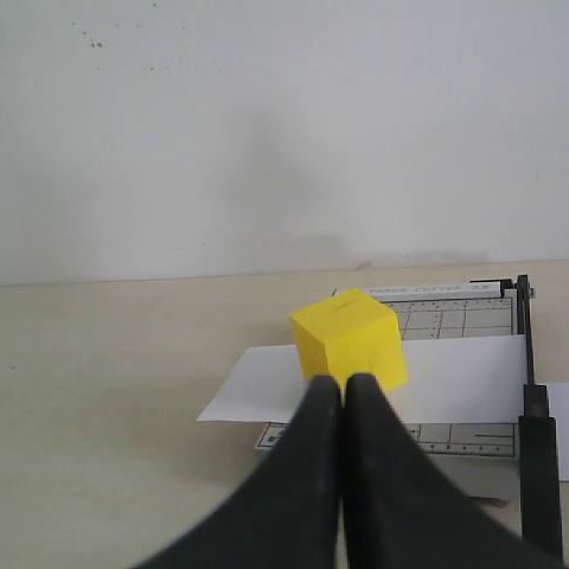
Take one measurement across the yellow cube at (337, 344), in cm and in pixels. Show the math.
True size: about 8.1 cm
Edge pixels: (298, 350), (402, 335)
Apparent size = sqrt((402 - 298)^2 + (350 - 335)^2) = 105 px
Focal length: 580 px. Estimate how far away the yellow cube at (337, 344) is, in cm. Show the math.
Depth = focal length * true size / apparent size = 580 * 8.1 / 105 = 44.7 cm
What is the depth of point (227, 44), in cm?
66.4
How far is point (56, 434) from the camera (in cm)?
52.5
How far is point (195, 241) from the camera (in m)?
0.795
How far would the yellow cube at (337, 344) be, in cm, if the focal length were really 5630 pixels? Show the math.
Depth = focal length * true size / apparent size = 5630 * 8.1 / 105 = 434.3 cm
